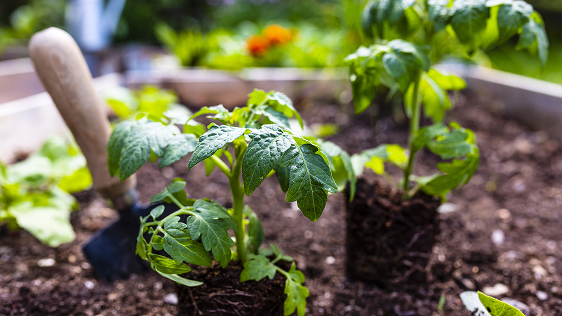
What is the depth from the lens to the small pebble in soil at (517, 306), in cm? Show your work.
Edges: (502, 297), (529, 314)
Physical size across the view ≈ 2.2 cm
Size in pixels = sqrt((529 - 502)^2 + (314 - 297)^2) = 32 px
Focal length ≈ 880 px
Depth = focal length * physical size / size in pixels = 880 * 2.2 / 32 = 60.5 cm
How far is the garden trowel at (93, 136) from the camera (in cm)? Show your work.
Edges: (57, 28), (126, 278)
Physical size across the view ≈ 18.1 cm
Size in pixels = sqrt((126 - 57)^2 + (278 - 28)^2) = 259 px
Depth = focal length * physical size / size in pixels = 880 * 18.1 / 259 = 61.5 cm
